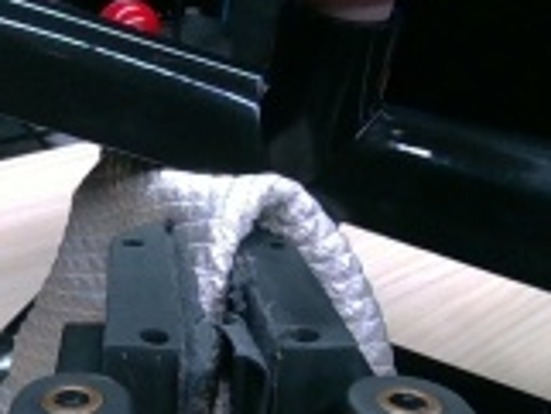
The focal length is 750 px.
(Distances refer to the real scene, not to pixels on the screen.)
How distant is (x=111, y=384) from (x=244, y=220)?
0.050 meters

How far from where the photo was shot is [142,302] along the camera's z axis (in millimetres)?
87

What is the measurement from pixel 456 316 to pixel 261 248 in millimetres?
365

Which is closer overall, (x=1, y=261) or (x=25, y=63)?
(x=25, y=63)

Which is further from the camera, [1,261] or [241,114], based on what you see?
[1,261]

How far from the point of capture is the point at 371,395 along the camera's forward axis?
0.075m

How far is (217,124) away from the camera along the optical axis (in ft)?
0.459

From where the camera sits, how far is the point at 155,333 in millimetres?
82

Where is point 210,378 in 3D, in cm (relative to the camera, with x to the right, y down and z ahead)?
(-0.8, 2.2, 9.3)

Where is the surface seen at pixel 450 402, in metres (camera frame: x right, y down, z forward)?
(0.017, 0.019, 0.076)

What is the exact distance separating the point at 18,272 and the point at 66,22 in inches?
11.59

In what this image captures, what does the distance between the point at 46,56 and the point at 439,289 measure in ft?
1.257

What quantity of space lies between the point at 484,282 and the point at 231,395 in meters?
0.428

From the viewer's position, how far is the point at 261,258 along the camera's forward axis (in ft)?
0.351

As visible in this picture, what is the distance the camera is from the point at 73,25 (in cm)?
13.4

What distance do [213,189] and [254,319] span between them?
0.127 feet

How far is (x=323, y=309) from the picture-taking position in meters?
0.090

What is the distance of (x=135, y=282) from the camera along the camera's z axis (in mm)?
92

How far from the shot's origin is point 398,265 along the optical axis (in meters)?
0.492

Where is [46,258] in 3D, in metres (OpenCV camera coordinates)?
(-0.133, 0.030, 0.415)
